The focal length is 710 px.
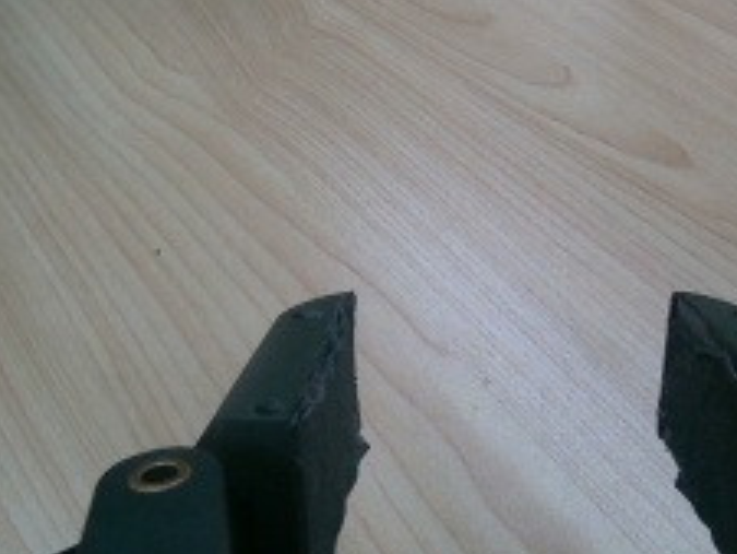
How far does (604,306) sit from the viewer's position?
0.189m

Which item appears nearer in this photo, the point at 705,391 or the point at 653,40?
the point at 705,391

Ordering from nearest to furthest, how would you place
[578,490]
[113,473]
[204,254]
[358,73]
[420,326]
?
[113,473]
[578,490]
[420,326]
[204,254]
[358,73]

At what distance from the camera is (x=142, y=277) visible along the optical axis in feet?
0.763

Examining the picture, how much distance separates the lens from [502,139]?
22.7cm

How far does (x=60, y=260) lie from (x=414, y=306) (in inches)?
4.73

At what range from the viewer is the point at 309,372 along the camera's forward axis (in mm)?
83

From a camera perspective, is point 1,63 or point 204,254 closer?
point 204,254

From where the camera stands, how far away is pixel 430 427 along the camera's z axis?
18.4 centimetres

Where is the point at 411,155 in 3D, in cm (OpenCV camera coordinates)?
(1.4, -3.9, 23.3)

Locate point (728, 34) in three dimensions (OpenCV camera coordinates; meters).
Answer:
(0.120, -0.081, 0.228)

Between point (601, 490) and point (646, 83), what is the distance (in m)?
0.134

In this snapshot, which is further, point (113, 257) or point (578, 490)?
point (113, 257)

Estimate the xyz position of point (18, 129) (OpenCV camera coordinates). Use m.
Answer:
(-0.128, -0.054, 0.283)

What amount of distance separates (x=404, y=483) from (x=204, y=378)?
67mm

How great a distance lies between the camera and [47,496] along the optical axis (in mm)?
201

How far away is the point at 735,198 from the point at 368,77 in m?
0.129

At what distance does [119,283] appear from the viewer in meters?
0.233

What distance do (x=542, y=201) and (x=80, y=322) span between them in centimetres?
14.6

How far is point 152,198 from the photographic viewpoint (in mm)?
249

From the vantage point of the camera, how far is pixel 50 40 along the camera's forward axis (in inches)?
12.07

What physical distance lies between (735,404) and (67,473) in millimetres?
182

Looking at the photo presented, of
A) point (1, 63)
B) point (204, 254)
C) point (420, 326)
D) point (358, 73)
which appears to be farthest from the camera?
point (1, 63)
